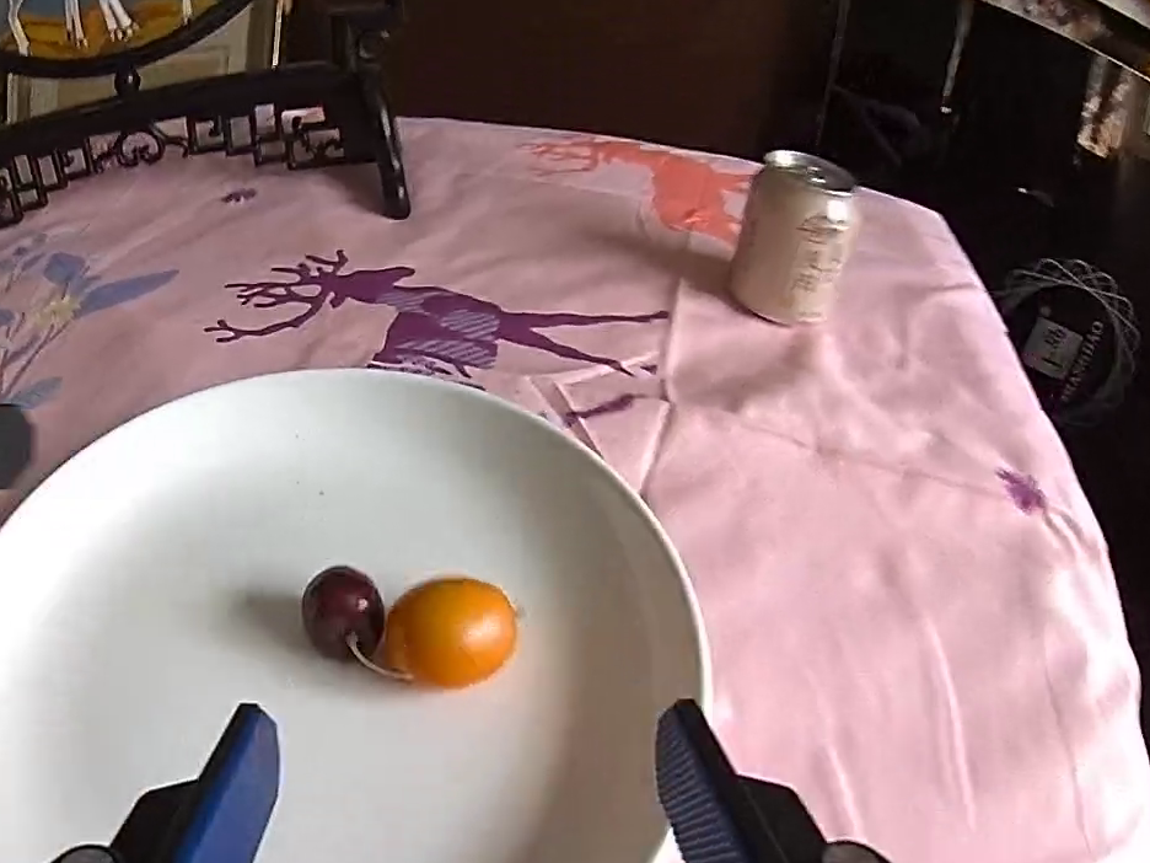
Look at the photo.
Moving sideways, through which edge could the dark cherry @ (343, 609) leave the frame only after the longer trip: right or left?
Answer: right
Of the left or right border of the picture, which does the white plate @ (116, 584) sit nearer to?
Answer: left
